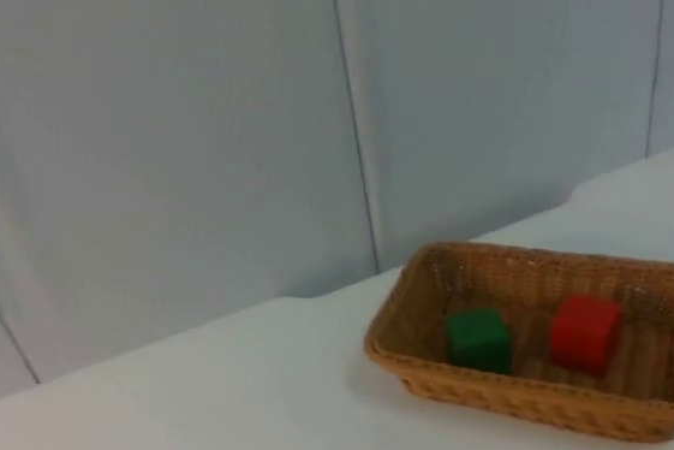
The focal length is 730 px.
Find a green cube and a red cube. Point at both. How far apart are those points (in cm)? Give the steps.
Green cube: pixel (478, 333), depth ≈ 65.9 cm
Red cube: pixel (585, 327), depth ≈ 64.6 cm
Offset in the image plane ≈ 9.1 cm
Depth offset = 65.9 − 64.6 = 1.3 cm
Straight-line distance = √(offset in the image plane² + depth offset²) = √(9.1² + 1.3²) = 9.2 cm
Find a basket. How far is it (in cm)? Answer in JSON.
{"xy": [657, 385], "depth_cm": 65.4}
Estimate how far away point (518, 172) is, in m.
0.90
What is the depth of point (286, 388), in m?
0.73
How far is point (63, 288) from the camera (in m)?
0.74
